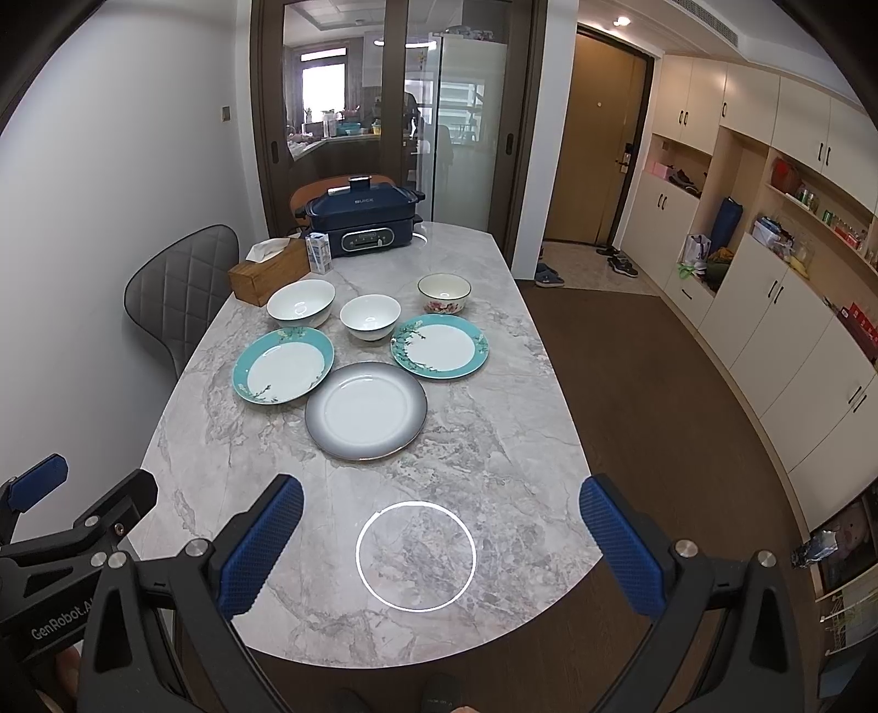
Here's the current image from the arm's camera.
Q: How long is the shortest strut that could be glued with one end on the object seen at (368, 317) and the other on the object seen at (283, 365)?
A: 4.1 centimetres
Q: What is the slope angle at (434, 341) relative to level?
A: 1°
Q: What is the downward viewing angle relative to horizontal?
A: 43°
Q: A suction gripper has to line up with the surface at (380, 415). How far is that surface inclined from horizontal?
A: 4°
